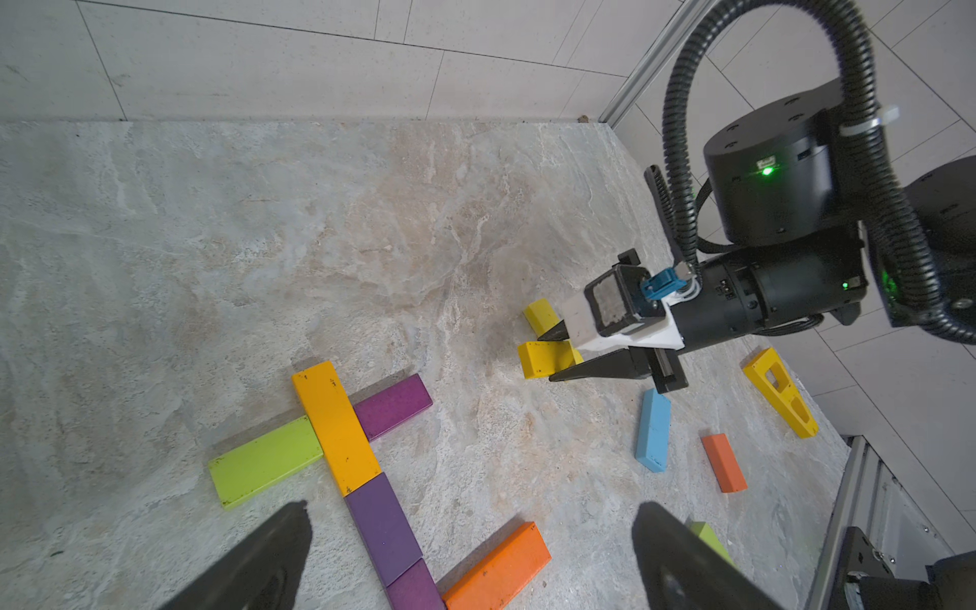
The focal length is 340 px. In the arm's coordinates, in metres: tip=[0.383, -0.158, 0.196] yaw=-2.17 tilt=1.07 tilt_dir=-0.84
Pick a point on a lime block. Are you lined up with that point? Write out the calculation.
Lime block: pixel (264, 460)
Where the gripper would land, going straight down: (374, 534)
Gap right in the picture ≈ -0.076 m
Gap up in the picture ≈ 0.038 m
Picture right, in the arm's axes = (cos(yaw), sin(yaw)) = (cos(-2.17), sin(-2.17)) = (-0.564, -0.826)
Picture up, in the arm's axes = (-sin(yaw), cos(yaw)) = (0.826, -0.564)
Move = gap right × picture right + gap up × picture up = -0.076 × (-0.564, -0.826) + 0.038 × (0.826, -0.564) = (0.074, 0.041) m
Target = tip + move = (0.383, -0.158) + (0.074, 0.041) = (0.457, -0.117) m
Distance to move = √(0.074² + 0.041²) = 0.085 m
Lined up (within 0.02 m)? 0.085 ≥ 0.02, so no
